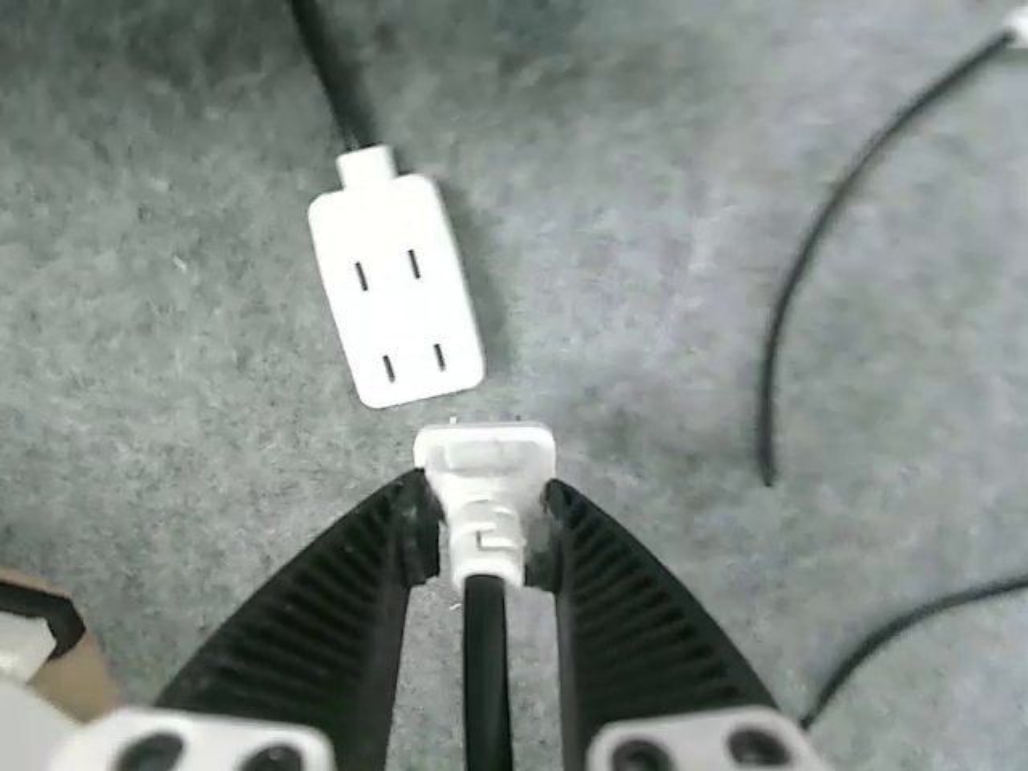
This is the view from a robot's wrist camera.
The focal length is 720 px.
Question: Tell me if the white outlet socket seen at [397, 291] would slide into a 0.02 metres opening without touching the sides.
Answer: No

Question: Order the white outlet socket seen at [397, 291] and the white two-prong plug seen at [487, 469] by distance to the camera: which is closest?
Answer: white two-prong plug

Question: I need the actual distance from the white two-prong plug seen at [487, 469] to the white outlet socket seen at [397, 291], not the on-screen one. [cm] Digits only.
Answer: 5.7

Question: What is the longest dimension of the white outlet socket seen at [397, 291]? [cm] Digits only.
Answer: 5.9

